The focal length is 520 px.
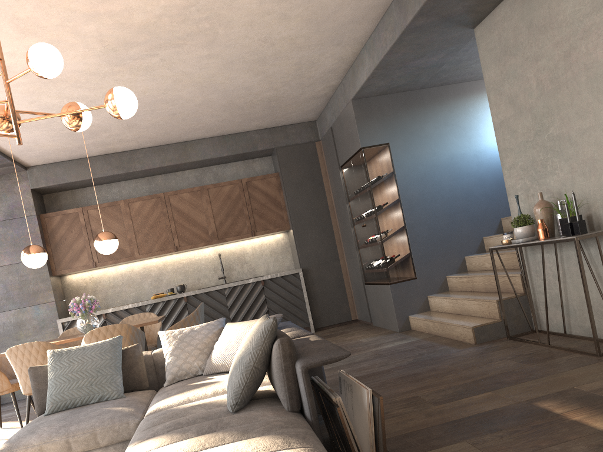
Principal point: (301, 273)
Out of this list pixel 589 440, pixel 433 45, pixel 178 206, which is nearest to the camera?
pixel 589 440

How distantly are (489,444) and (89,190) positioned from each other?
6.83 metres

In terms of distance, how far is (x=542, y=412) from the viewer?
2709 millimetres

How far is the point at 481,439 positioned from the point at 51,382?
275cm

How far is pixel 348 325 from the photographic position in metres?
7.53

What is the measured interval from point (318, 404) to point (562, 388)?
141 cm

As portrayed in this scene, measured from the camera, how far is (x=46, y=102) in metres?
5.04

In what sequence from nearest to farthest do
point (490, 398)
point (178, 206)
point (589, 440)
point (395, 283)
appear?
1. point (589, 440)
2. point (490, 398)
3. point (395, 283)
4. point (178, 206)

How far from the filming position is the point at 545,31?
3793 millimetres

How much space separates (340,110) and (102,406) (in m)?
4.63

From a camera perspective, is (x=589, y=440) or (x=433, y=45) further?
(x=433, y=45)

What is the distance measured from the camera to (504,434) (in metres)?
2.53

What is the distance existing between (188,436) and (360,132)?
15.0ft

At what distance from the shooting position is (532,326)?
15.4ft

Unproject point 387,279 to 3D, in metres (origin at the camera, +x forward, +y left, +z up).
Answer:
(6.12, -1.01, -0.07)

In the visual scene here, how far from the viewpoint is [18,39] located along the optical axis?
383 cm

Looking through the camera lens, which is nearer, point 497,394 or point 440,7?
point 497,394

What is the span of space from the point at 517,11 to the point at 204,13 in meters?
2.43

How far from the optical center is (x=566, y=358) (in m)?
3.60

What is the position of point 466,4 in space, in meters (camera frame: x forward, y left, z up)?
(4.11, -1.31, 2.13)

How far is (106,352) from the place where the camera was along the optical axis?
3.64 metres

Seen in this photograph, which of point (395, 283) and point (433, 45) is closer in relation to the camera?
point (433, 45)

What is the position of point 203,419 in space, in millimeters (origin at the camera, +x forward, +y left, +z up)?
(2500, 471, -701)
